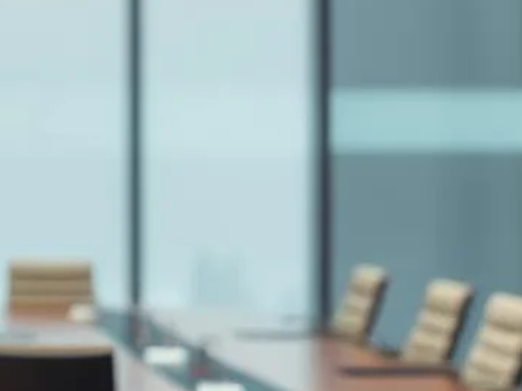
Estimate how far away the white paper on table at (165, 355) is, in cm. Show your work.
Endpoints: (141, 356), (189, 357)
Physical size ≈ 19.1 cm
Size in pixels = sqrt((189 - 141)^2 + (357 - 356)^2) = 48 px
Focal length ≈ 1550 px
Depth = focal length * physical size / size in pixels = 1550 * 19.1 / 48 = 616.8 cm
